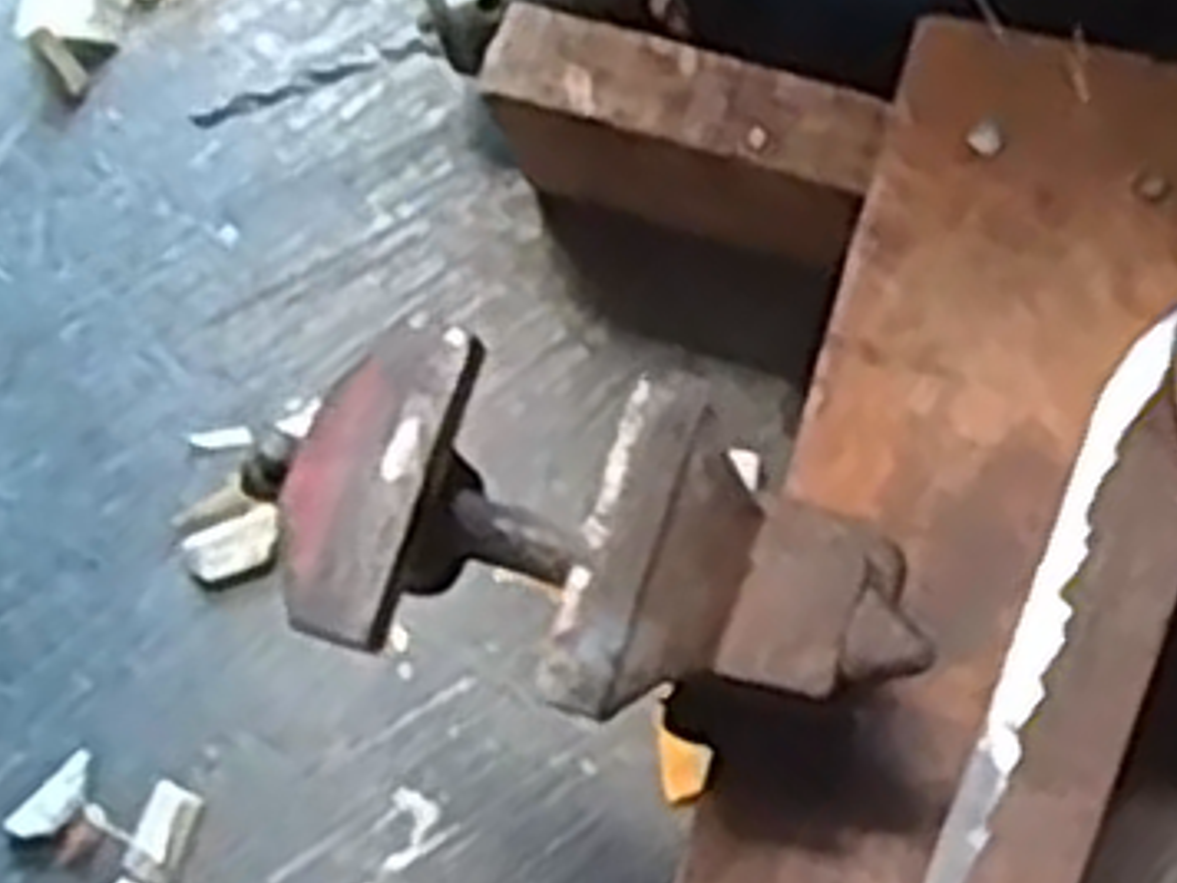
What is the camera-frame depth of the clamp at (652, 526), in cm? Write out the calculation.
Edge pixels: (277, 517), (934, 650)
Physical span across the line of sight ≈ 13.0 cm
Span in the image = √((934 - 277)² + (650 - 517)²) = 670 px
Focal length ≈ 2050 px
Depth = focal length · physical span / span in the image = 2050 · 13.0 / 670 = 39.8 cm
